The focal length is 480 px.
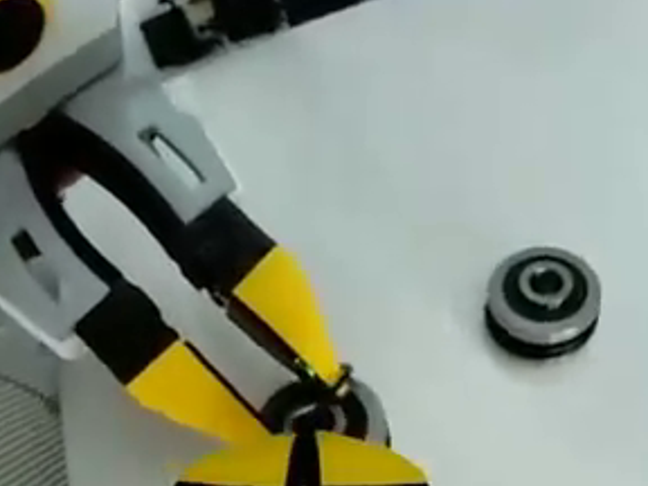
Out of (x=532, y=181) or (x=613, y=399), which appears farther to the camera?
(x=532, y=181)

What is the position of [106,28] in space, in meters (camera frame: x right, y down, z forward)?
(-0.062, -0.061, 0.117)

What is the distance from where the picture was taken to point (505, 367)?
15.6 cm

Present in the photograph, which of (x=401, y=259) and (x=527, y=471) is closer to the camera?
(x=527, y=471)

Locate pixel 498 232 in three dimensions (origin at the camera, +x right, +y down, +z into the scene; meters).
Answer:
(0.079, -0.003, 0.207)

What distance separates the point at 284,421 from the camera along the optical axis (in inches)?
5.48

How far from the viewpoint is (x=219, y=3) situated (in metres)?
3.215

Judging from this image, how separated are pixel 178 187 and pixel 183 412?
0.212 ft

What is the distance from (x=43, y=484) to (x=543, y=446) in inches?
7.75

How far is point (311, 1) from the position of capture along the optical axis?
2595mm

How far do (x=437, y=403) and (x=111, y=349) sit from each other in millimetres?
105

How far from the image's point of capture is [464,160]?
0.255 meters

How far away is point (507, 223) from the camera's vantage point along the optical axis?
0.686 feet

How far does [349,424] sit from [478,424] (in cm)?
4.4

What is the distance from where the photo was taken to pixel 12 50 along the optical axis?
3.74 inches

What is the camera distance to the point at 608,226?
0.624ft

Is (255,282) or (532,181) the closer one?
(255,282)
